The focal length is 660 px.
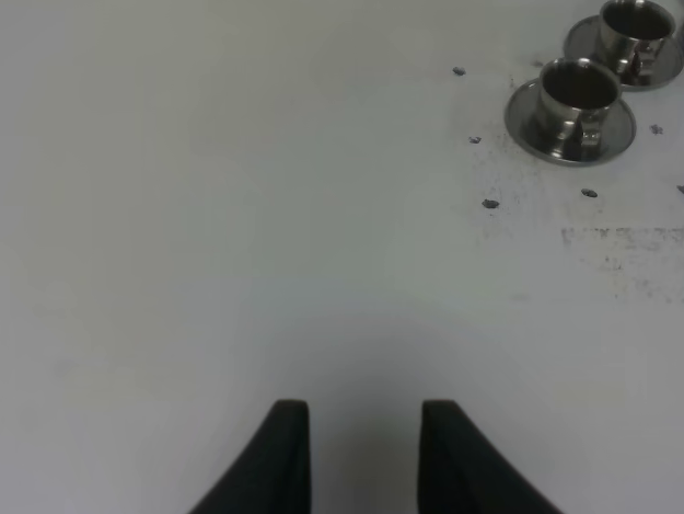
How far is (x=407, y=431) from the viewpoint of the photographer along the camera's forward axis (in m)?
0.369

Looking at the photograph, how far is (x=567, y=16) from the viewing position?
58.7cm

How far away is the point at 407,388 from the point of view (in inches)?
15.10

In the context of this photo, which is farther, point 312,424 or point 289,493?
point 312,424

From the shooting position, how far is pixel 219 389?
38.3cm

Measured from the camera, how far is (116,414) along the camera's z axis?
0.375m

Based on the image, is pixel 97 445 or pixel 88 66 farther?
pixel 88 66

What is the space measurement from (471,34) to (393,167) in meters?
0.170

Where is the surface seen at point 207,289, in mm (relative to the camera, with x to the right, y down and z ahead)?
(-85, 21, 422)

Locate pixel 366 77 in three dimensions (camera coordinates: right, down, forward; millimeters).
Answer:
(20, -145, 540)

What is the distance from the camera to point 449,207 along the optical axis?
46.1 centimetres

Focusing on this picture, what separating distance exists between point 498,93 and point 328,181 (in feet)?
0.534

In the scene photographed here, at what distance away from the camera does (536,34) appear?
0.573 meters

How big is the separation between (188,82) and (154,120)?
0.047 m

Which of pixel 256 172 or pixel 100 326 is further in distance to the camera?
pixel 256 172

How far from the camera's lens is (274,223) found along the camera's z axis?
0.454 meters

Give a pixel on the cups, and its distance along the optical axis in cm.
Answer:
(577, 94), 48.3 cm

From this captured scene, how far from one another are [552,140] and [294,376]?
0.840ft
